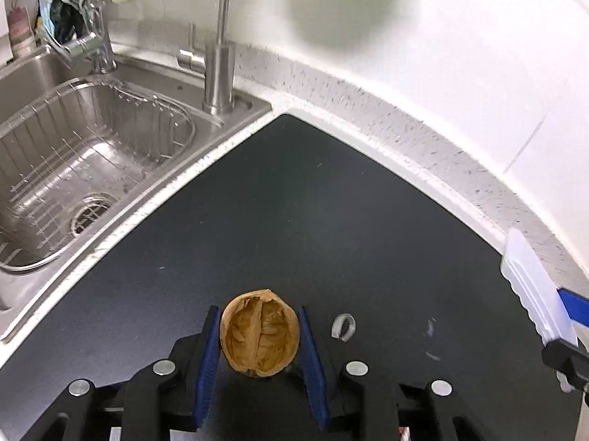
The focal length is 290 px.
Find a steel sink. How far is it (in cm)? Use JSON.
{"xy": [71, 166], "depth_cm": 43.7}
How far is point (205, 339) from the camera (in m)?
0.096
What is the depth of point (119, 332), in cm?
17.8
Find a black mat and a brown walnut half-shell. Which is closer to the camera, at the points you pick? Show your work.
Black mat: pixel (304, 203), depth ~ 26.0 cm
Brown walnut half-shell: pixel (260, 339), depth ~ 11.5 cm
Comparison: 11.5 < 26.0
Closer to the camera: brown walnut half-shell
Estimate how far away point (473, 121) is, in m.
0.244
